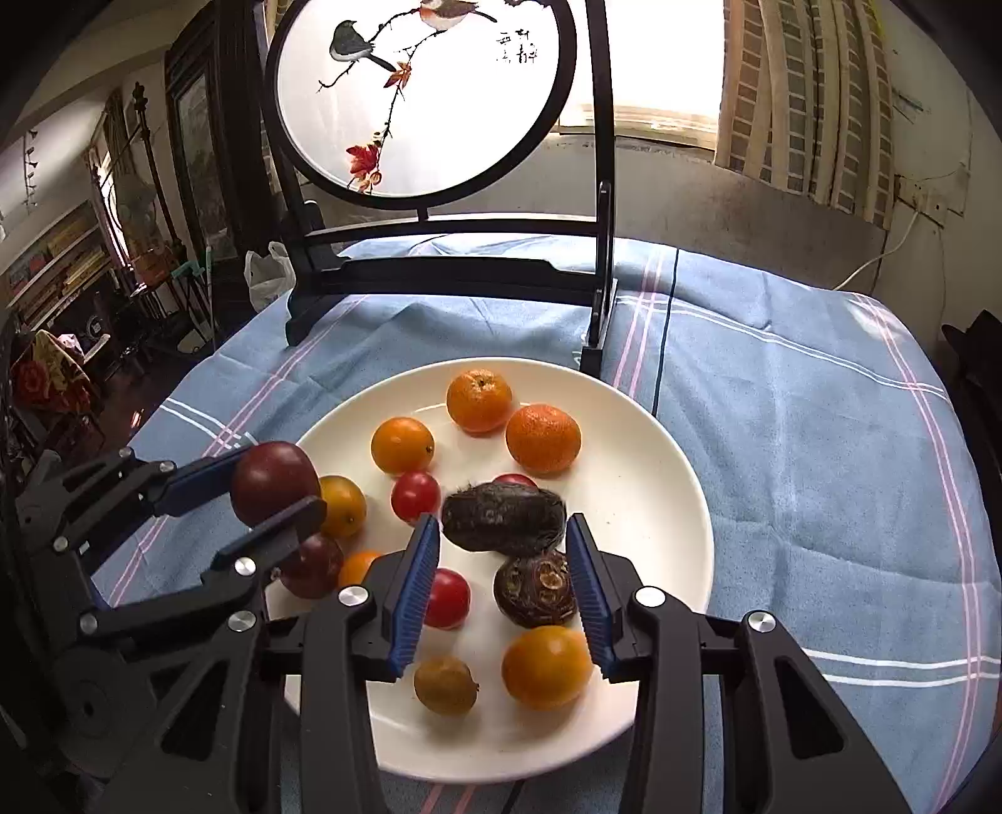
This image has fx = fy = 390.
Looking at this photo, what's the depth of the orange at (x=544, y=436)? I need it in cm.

In camera coordinates, the orange at (x=544, y=436) has a depth of 21.5 cm.

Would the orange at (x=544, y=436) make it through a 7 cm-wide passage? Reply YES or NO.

YES

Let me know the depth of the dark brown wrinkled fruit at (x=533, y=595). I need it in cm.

Relative to the camera, the dark brown wrinkled fruit at (x=533, y=595) sits at a depth of 15.9 cm.

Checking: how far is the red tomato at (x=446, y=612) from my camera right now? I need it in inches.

From where the picture was taken, the red tomato at (x=446, y=612) is about 6.3 in away.

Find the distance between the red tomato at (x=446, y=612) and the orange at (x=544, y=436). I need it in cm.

A straight line from the red tomato at (x=446, y=612) to the orange at (x=544, y=436) would be 10.8 cm long.

